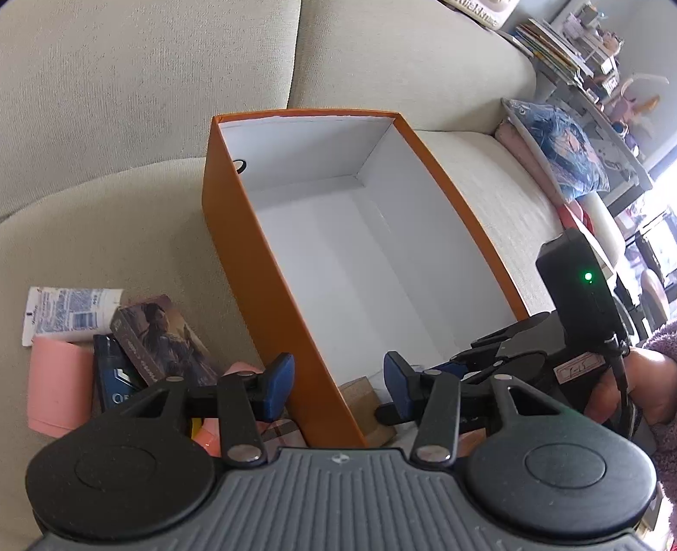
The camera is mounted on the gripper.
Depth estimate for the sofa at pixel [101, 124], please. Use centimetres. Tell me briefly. Along the camera's viewing axis, the sofa at pixel [101, 124] is 25.9 centimetres out.
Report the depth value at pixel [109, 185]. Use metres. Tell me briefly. Pixel [109, 185] has a depth from the camera of 0.290 metres.
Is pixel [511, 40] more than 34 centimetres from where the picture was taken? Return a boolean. true
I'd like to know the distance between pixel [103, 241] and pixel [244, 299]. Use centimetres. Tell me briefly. The direct distance between pixel [103, 241] and pixel [244, 299] works out to 16.3 centimetres.
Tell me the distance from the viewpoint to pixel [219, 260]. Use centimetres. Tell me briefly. Measured from the camera, pixel [219, 260] is 29.3 centimetres away.
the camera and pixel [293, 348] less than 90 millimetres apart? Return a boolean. false
